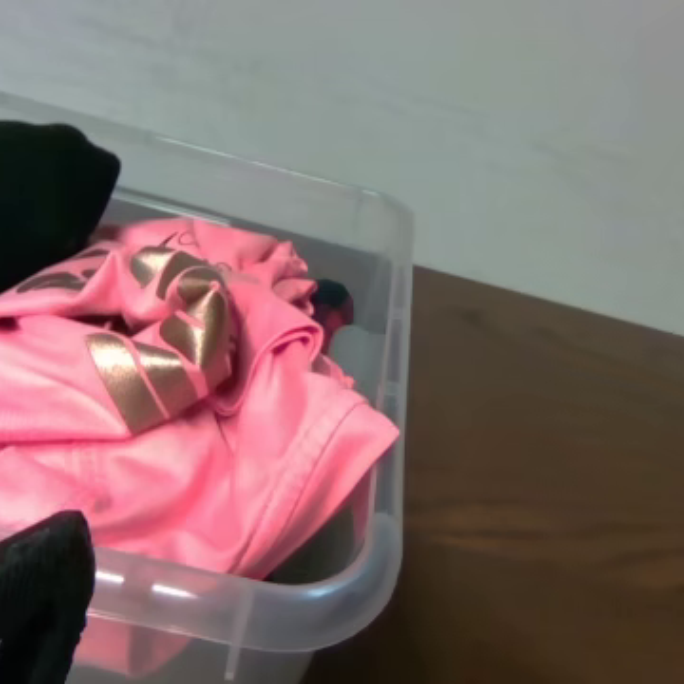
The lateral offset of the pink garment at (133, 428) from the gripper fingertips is 2.6 inches to the left.
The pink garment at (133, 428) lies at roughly 6.2 inches from the camera.
